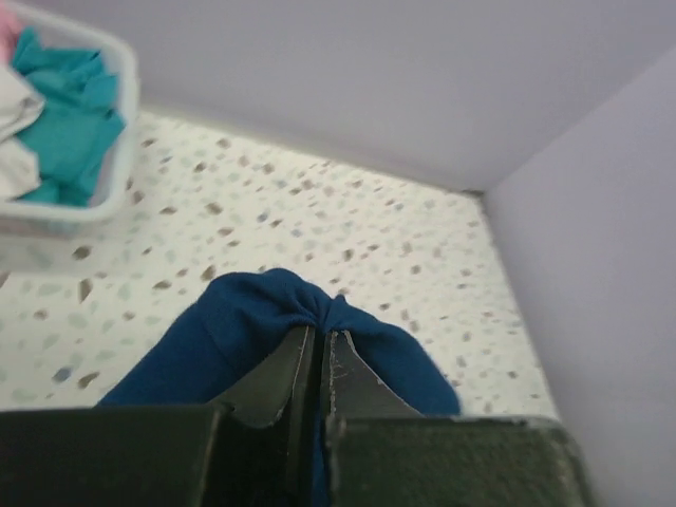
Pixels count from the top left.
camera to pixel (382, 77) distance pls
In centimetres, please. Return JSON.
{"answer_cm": 65}

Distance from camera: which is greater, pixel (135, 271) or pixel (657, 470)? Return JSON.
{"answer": "pixel (657, 470)"}

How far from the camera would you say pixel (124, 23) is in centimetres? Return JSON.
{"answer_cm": 51}

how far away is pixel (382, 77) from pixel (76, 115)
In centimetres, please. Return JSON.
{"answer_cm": 44}

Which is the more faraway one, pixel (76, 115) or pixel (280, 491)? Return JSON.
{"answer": "pixel (76, 115)"}

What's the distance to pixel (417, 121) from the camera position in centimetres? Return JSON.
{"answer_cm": 75}

